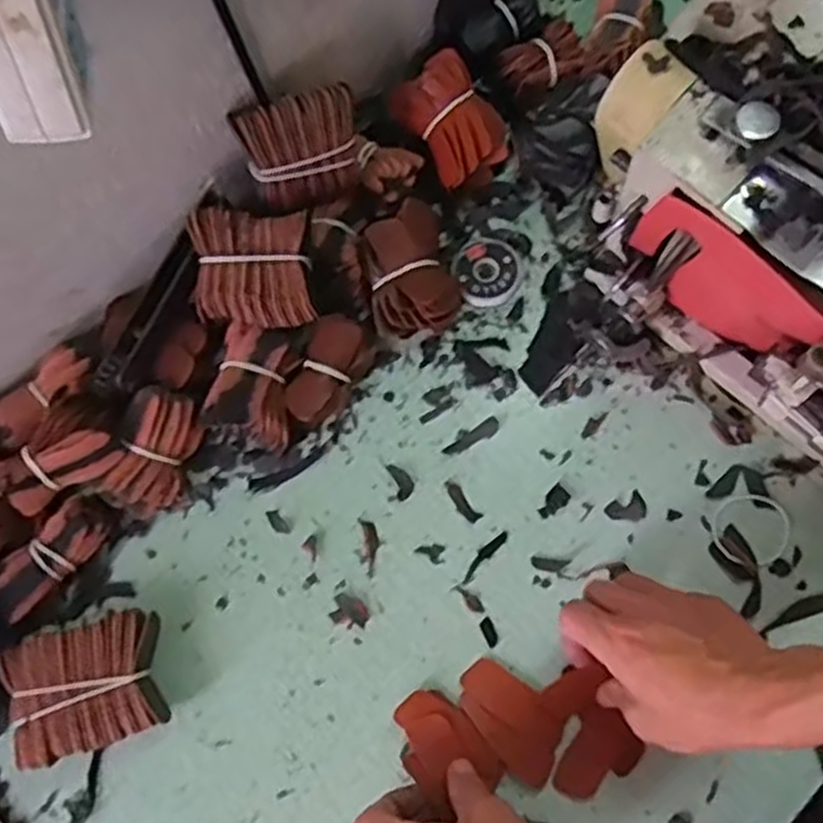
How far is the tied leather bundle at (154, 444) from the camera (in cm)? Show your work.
Endpoints: (171, 390), (138, 516)
True size ≈ 8.7 cm
Size in the image = √((171 - 138)² + (516 - 390)²) = 130 px
Focal length ≈ 820 px
Depth = focal length · true size / size in the image = 820 · 8.7 / 130 = 54.9 cm
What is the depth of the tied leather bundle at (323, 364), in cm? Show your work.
Endpoints: (355, 320), (293, 419)
True size ≈ 8.1 cm
Size in the image = √((355 - 293)² + (419 - 320)²) = 117 px
Depth = focal length · true size / size in the image = 820 · 8.1 / 117 = 56.8 cm
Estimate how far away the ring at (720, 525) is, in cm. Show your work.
Endpoints: (709, 526), (791, 526)
True size ≈ 5.6 cm
Size in the image = 791 - 709 = 82 px
Depth = focal length · true size / size in the image = 820 · 5.6 / 82 = 56.0 cm
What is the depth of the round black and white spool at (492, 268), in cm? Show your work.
Endpoints: (452, 272), (524, 272)
True size ≈ 5.3 cm
Size in the image = 524 - 452 = 72 px
Depth = focal length · true size / size in the image = 820 · 5.3 / 72 = 60.4 cm
